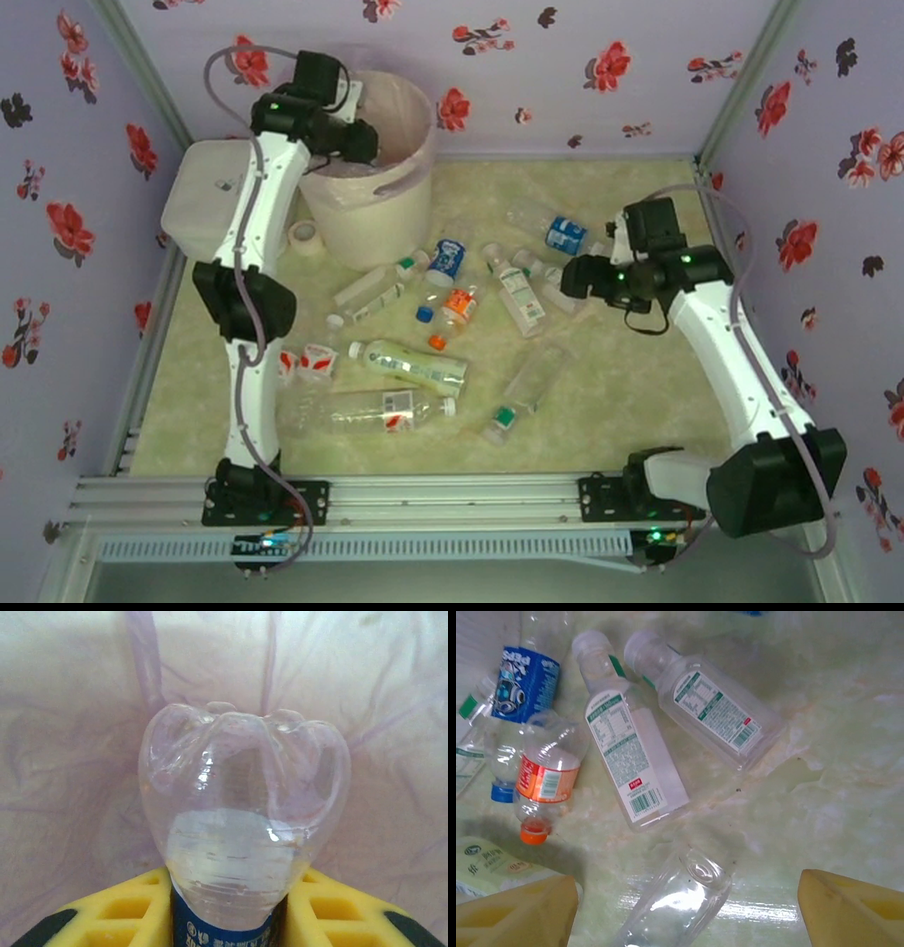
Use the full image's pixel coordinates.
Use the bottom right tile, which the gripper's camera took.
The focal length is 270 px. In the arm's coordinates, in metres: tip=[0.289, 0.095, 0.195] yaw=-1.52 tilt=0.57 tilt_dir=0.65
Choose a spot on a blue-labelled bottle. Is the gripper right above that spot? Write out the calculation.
Blue-labelled bottle: at (522, 681)
Going straight down, the gripper lands at: (750, 821)
Offset right in the image ≈ -0.223 m
Offset up in the image ≈ 0.151 m
Image right, in the arm's axes = (cos(yaw), sin(yaw)) = (cos(-1.52), sin(-1.52)) = (0.051, -0.999)
Image up, in the arm's axes = (-sin(yaw), cos(yaw)) = (0.999, 0.051)
Move = offset right × image right + offset up × image up = -0.223 × (0.051, -0.999) + 0.151 × (0.999, 0.051) = (0.139, 0.230) m
Goal = tip + move = (0.289, 0.095) + (0.139, 0.230) = (0.428, 0.325) m
Distance to move = √(0.139² + 0.230²) = 0.269 m
Lined up (within 0.02 m)? 0.269 ≥ 0.02, so no
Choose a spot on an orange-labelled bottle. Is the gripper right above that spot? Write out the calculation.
Orange-labelled bottle: at (543, 776)
Going straight down, the gripper lands at: (750, 821)
Offset right in the image ≈ -0.193 m
Offset up in the image ≈ 0.050 m
Image right, in the arm's axes = (cos(yaw), sin(yaw)) = (cos(-1.52), sin(-1.52)) = (0.051, -0.999)
Image up, in the arm's axes = (-sin(yaw), cos(yaw)) = (0.999, 0.051)
Move = offset right × image right + offset up × image up = -0.193 × (0.051, -0.999) + 0.050 × (0.999, 0.051) = (0.040, 0.195) m
Goal = tip + move = (0.289, 0.095) + (0.040, 0.195) = (0.329, 0.290) m
Distance to move = √(0.040² + 0.195²) = 0.199 m
Lined up (within 0.02 m)? 0.199 ≥ 0.02, so no
